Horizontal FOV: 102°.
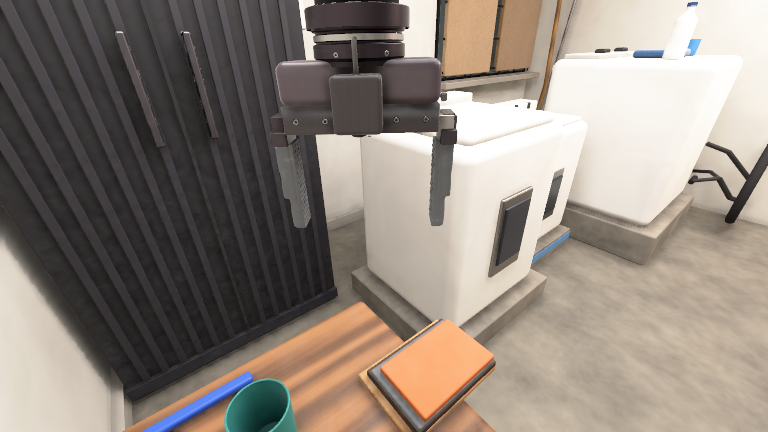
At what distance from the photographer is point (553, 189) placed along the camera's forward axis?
71.69 inches

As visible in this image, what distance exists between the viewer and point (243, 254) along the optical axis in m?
1.330

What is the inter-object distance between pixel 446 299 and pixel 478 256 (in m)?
0.222

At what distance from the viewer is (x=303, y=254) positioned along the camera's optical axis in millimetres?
1529

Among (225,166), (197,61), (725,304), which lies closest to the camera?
(197,61)

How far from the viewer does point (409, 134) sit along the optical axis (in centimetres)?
120.2

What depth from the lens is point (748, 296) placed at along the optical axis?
1735mm

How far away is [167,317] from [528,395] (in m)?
1.489

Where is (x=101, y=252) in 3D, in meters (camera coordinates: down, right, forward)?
(0.119, -0.924, 1.020)

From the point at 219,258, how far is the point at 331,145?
1.212 meters

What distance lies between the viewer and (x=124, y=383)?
4.038 feet

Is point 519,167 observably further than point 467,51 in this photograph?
No

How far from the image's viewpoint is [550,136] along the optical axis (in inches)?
49.84

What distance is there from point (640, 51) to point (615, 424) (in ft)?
6.693

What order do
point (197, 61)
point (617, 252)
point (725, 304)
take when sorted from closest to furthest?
point (197, 61)
point (725, 304)
point (617, 252)

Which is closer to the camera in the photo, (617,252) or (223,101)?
(223,101)

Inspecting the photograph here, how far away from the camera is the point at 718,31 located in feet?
7.461

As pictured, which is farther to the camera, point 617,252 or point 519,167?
point 617,252

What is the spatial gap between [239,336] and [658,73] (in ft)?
8.346

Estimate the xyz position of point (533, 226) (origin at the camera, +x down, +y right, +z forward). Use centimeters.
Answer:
(5.0, 71.4, 148.9)

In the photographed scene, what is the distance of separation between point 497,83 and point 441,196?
11.054 feet

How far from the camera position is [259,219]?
4.364ft

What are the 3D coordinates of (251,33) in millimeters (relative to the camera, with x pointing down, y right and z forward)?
(-618, -449, 1057)
